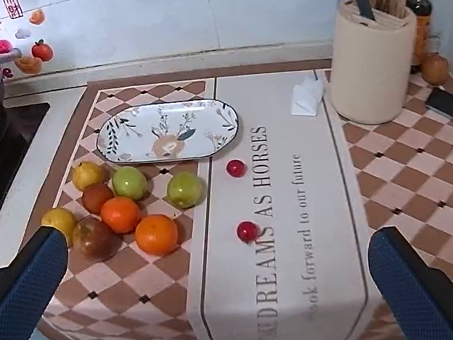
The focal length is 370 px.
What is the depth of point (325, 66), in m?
0.810
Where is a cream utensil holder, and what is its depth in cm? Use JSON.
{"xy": [371, 61], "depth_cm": 57.5}
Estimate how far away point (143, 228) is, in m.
0.519
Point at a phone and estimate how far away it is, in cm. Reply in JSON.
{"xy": [443, 101], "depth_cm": 66.4}
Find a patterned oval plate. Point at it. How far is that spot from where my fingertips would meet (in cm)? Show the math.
Where the fingertips would meet: at (220, 226), depth ≈ 12.9 cm
Patterned oval plate: at (189, 130), depth ≈ 70.7 cm
Ahead = object depth − fingertip depth = 70.7 − 12.9 = 57.8 cm
Right of the fingertips ≈ -5.7 cm
Down from the fingertips ≈ -2.8 cm
Straight-line distance = √(ahead² + right² + down²) = √(57.8² + (-5.7)² + (-2.8)²) = 58.1 cm
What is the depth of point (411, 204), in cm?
52.3
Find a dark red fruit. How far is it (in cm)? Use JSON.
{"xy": [247, 231], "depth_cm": 51.9}
